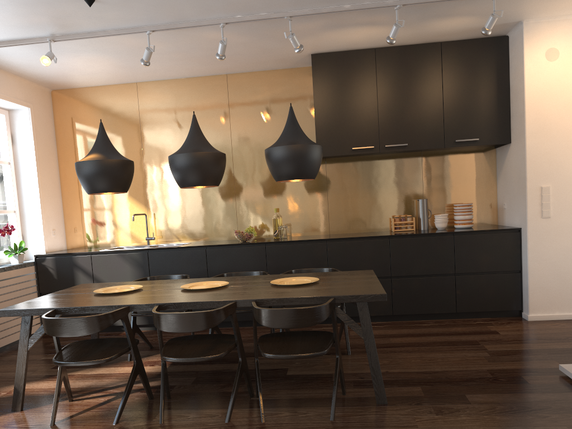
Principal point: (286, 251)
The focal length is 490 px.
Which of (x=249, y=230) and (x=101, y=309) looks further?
(x=249, y=230)

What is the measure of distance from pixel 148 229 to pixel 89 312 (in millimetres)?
2871

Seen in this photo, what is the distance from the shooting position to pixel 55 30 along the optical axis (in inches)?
159

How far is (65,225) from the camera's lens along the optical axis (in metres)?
6.02

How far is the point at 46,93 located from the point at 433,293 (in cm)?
492

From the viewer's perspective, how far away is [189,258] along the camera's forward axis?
204 inches

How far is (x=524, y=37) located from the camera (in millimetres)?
4517

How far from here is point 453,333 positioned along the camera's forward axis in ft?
14.6

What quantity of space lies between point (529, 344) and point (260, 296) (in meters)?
2.36

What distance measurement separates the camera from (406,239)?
4.94 meters

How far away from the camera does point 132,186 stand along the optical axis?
19.3ft

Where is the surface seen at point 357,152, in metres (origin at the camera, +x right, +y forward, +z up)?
(0.74, 5.13, 1.03)

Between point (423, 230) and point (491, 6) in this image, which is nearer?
point (491, 6)

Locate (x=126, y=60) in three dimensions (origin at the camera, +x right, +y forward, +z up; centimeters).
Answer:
(-160, 494, 191)

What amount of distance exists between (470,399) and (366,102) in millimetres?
3209

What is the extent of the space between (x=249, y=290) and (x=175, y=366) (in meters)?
1.13

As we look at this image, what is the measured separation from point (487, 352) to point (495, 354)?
2.6 inches

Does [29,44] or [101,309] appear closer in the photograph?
[101,309]

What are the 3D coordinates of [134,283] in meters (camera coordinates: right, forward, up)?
(-1.26, 4.10, -0.26)

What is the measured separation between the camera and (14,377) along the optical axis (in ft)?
13.0

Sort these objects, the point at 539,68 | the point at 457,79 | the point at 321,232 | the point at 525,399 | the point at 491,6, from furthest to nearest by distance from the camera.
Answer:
the point at 321,232
the point at 457,79
the point at 539,68
the point at 491,6
the point at 525,399

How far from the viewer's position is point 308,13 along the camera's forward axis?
155 inches

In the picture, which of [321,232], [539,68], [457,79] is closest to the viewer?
[539,68]
